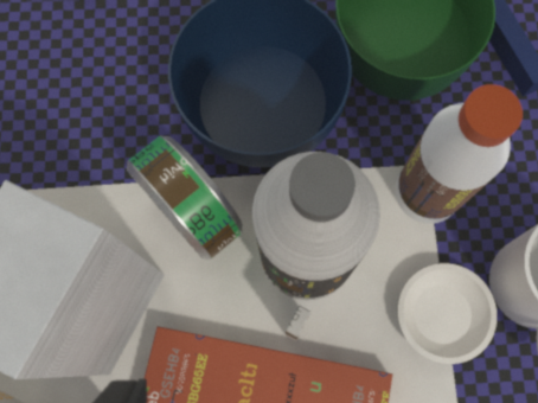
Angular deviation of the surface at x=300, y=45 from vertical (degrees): 25
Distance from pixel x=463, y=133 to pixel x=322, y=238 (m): 0.10
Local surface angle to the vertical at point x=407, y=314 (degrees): 40
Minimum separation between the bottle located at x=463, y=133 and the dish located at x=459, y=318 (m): 0.03
